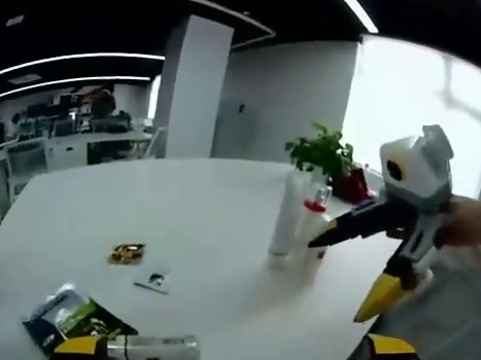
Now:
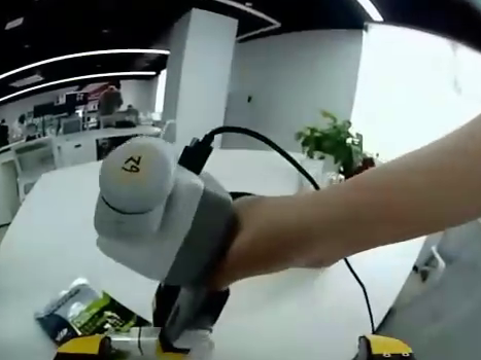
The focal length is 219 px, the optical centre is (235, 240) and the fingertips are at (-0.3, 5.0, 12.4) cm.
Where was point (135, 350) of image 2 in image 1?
[121, 358]
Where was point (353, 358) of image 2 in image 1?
out of view
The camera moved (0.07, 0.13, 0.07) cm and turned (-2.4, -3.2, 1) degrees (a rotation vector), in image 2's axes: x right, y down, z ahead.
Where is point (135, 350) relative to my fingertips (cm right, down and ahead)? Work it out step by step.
Same point in image 1: (121, 358)
Lens distortion: too large to triangulate
Estimated depth ≈ 19.9 cm
Right of the camera ≈ -10.9 cm
Down from the camera ≈ 12.0 cm
From the fingertips = (right, down, depth) - fingertips = (-10.9, 12.0, 19.9) - (-0.3, 5.0, 12.4) = (-10.6, 7.0, 7.5) cm
Would closing now pinch that exact spot? no
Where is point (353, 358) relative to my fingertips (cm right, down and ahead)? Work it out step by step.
Same point in image 1: out of view, so can't triangulate
Estimated depth ≈ 23.3 cm
Right of the camera ≈ 16.1 cm
Down from the camera ≈ 16.0 cm
From the fingertips = (right, down, depth) - fingertips = (16.1, 16.0, 23.3) - (-0.3, 5.0, 12.4) = (16.4, 11.0, 10.9) cm
Would closing now pinch that exact spot? no
